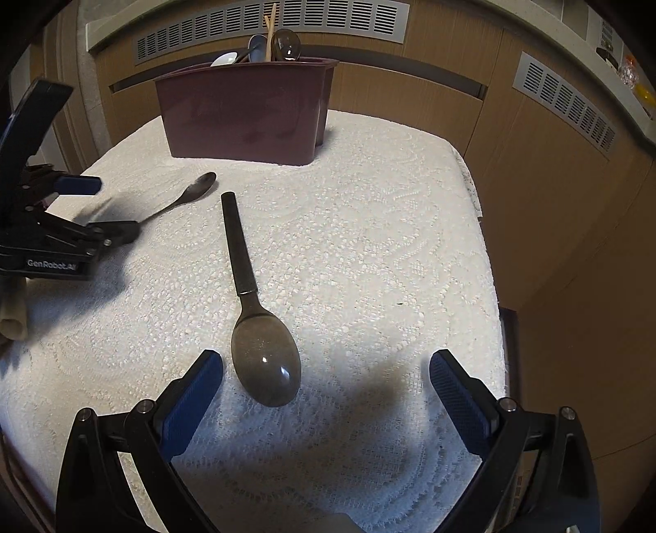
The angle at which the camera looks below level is 51 deg.
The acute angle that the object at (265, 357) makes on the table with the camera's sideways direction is 64 deg.
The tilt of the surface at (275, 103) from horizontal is 89 deg.
